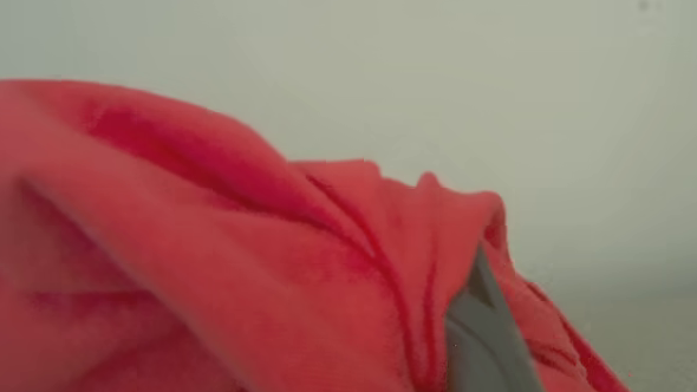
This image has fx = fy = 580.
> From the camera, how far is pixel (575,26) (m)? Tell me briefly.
Roughly 0.387 metres from the viewpoint.
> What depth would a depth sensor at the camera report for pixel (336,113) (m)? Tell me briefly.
The depth is 0.421 metres.
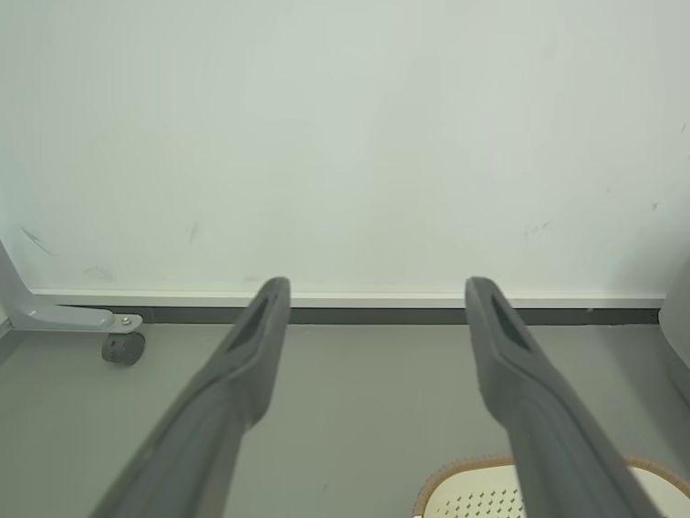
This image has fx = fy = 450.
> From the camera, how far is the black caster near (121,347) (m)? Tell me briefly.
Roughly 0.714 metres from the viewpoint.
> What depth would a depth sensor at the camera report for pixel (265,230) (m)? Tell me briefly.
The depth is 0.738 metres.
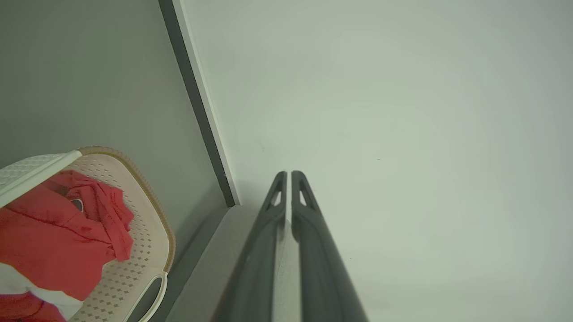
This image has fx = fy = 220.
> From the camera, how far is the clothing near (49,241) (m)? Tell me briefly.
Roughly 0.286 metres from the viewpoint.
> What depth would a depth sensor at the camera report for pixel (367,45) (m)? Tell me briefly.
The depth is 0.520 metres.
